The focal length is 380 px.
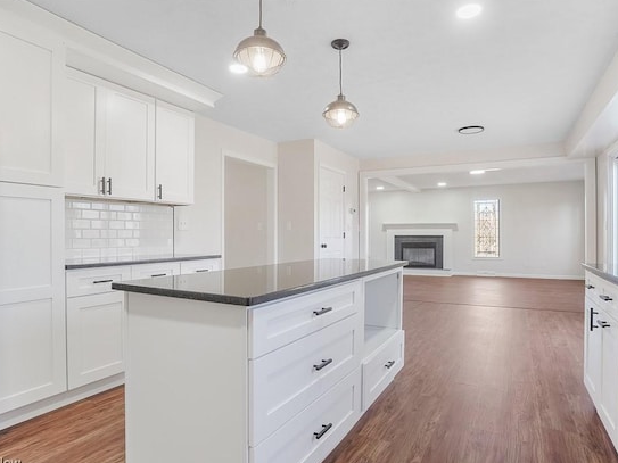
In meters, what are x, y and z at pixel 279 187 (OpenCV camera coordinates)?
(-0.42, -0.64, 5.44)

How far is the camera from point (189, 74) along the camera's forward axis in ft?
10.4

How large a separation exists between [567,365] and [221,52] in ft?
12.2

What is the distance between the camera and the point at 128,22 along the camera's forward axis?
2422 mm

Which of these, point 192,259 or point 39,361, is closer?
point 39,361

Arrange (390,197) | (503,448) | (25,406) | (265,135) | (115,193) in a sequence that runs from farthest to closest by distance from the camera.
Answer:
1. (390,197)
2. (265,135)
3. (115,193)
4. (25,406)
5. (503,448)

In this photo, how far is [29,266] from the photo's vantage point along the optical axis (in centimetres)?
225

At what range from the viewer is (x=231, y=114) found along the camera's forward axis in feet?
13.7

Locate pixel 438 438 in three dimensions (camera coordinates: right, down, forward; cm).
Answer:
(71, 113, 203)

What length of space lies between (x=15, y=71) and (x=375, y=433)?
2.89 meters

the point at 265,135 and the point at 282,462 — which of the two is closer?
the point at 282,462

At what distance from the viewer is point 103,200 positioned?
10.6 feet

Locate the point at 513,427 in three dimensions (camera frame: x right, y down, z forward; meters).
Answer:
(1.18, 1.13, 2.12)

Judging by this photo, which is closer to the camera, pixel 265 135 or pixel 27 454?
pixel 27 454

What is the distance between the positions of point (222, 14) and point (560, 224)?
30.9 ft

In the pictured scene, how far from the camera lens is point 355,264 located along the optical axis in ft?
7.87

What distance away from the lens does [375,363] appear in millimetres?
2306

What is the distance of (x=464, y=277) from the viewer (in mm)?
9577

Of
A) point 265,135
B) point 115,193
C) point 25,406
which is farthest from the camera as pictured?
point 265,135

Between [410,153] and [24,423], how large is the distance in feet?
17.9

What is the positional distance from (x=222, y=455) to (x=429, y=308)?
4730 millimetres

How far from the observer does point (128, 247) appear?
3.45 meters

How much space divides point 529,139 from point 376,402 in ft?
14.0
